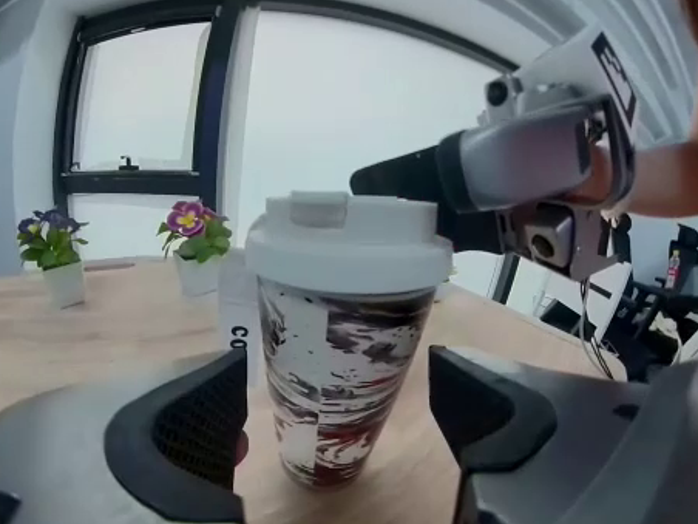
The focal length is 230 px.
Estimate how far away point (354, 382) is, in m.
0.077
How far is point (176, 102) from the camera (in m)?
0.821
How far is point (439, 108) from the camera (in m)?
1.015
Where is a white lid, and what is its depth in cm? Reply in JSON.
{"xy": [374, 227], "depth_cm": 6.9}
